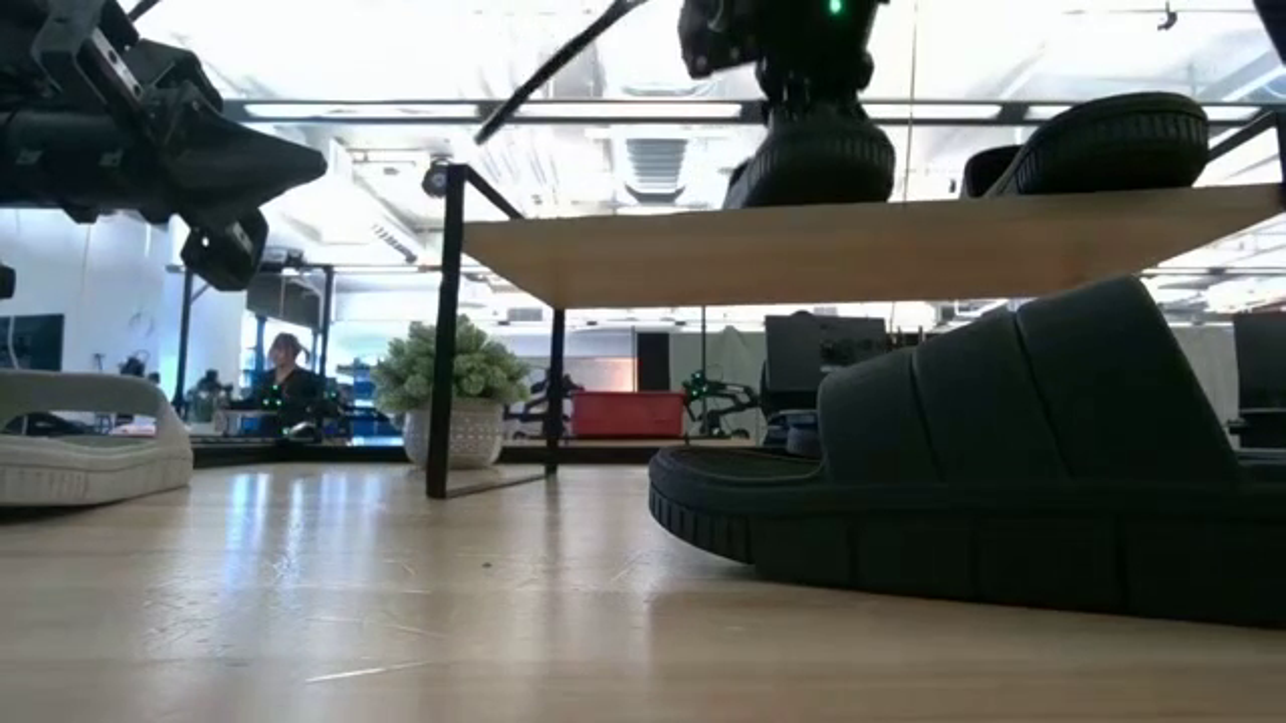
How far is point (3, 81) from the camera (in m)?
0.376
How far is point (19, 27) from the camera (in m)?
0.376
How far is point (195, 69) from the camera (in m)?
0.420
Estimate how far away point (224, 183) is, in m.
0.380
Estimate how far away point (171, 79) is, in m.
0.405
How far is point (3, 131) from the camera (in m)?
0.359
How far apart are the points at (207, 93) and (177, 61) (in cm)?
3.0
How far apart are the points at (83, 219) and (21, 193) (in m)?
0.029
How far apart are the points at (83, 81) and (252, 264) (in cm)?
17.1
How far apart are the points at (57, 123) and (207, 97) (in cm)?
9.2
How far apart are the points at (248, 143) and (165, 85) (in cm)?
7.6
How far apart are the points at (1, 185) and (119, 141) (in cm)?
7.3
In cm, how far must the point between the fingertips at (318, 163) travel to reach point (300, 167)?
1.2
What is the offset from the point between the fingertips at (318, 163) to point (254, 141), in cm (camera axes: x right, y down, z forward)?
-3.1, -0.9, -1.4
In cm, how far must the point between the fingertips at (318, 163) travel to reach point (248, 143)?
3.8
